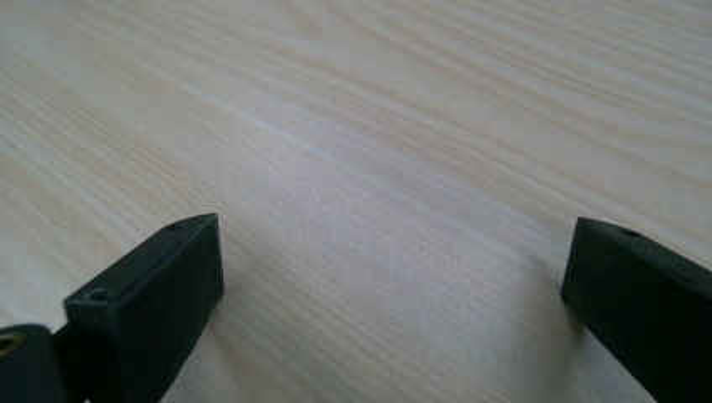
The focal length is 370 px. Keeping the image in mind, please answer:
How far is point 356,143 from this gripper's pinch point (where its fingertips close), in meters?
0.03

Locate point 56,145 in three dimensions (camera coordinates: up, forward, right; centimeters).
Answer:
(1.9, 12.1, -10.0)

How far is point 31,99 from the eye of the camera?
5.10 inches

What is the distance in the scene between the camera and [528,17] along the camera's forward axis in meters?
0.15

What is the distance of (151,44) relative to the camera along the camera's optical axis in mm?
143

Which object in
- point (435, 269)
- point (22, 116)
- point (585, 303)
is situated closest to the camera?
point (585, 303)

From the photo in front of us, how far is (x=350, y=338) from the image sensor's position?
0.305 ft

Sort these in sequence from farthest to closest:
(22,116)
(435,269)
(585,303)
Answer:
(22,116), (435,269), (585,303)

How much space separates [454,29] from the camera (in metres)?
0.15

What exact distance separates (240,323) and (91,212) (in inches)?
2.33

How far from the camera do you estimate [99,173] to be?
11.5 centimetres

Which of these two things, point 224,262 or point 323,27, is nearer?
point 224,262

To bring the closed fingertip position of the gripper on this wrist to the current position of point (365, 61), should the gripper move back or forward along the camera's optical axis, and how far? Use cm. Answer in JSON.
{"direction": "forward", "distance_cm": 2.6}

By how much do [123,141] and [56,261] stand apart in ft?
0.14

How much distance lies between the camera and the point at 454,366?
90mm

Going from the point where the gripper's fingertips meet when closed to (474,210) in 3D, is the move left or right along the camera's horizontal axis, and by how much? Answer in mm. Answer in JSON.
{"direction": "right", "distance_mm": 27}

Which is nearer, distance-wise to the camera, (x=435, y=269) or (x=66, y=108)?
(x=435, y=269)

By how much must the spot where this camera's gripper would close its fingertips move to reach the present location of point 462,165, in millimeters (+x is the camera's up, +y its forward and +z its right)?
(18, 5, 26)

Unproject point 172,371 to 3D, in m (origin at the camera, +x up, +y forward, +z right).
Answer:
(-0.031, 0.066, -0.033)

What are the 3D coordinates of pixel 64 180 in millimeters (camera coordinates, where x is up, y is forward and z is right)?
(7, 114, -92)

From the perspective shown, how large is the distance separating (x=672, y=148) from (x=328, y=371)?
5.10 inches

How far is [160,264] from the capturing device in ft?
0.20

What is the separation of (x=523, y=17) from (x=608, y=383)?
0.14 metres

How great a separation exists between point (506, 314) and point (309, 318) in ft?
0.17

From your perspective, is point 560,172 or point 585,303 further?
point 560,172

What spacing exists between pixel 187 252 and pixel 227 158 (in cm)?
5.6

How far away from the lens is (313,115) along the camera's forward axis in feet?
0.41
